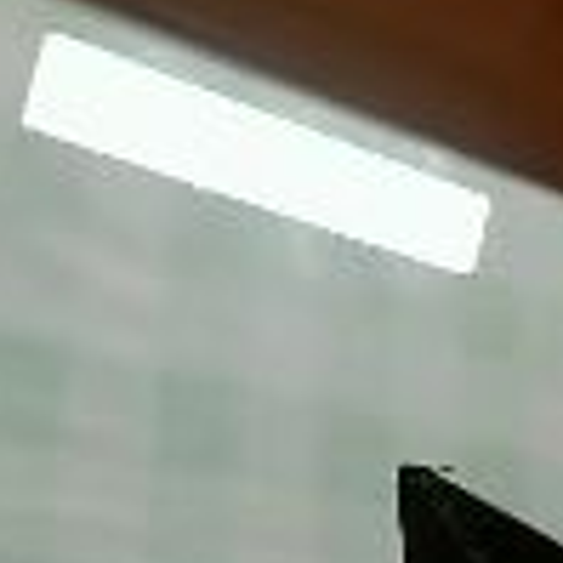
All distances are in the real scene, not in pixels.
The point at 2,224 from the point at 14,366, distance?
Answer:
5.1 cm
Does the point at 54,88 lie beyond 100 cm of the camera? Write 1 for yes and 0 for no.
Answer:
0
distance camera the point at 275,452
Answer:
51.2 cm
